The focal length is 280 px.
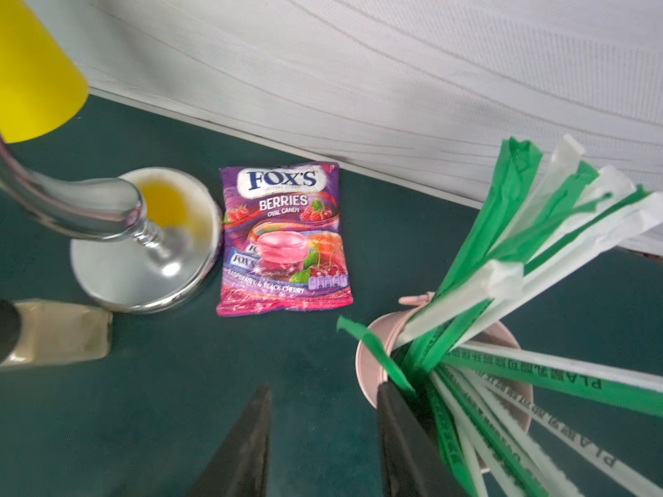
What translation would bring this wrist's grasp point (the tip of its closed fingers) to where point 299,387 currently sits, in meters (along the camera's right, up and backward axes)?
(-0.028, -0.079, -0.181)

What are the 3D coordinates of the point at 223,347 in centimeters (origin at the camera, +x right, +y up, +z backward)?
(-11.0, -9.4, -27.9)

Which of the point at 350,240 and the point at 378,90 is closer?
the point at 378,90

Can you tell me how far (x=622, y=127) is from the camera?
237 millimetres

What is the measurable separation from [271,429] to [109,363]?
0.17 metres

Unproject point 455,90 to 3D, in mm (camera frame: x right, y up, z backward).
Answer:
(104, 125, -239)

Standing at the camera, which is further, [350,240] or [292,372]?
[350,240]

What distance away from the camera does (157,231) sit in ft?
0.89

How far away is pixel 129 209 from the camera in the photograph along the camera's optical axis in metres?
0.22

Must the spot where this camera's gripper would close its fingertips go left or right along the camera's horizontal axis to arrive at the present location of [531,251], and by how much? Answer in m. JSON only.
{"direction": "right", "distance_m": 0.090}

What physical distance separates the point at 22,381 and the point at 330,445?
0.29 metres

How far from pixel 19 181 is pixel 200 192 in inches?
5.78

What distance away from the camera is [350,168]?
354 mm

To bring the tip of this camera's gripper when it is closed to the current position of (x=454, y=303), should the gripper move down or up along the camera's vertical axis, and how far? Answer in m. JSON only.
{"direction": "up", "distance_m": 0.026}

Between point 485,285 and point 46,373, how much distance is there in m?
0.37

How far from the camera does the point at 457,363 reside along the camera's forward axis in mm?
195

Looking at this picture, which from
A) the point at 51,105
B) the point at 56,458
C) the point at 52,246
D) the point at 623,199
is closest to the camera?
the point at 623,199

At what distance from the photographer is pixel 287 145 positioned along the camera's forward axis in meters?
0.35

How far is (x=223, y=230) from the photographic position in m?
0.29

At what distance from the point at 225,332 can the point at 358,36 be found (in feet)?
0.91

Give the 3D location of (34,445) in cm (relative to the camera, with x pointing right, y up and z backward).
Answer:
(-26.4, -16.3, -23.7)

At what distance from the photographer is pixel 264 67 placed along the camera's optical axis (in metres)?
0.26

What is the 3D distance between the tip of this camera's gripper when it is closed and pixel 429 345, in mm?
116

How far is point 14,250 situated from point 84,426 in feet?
0.62

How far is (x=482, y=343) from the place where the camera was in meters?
0.19

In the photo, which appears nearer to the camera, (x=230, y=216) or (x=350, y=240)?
(x=230, y=216)

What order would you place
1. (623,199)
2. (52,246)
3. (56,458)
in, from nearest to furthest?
(623,199), (56,458), (52,246)
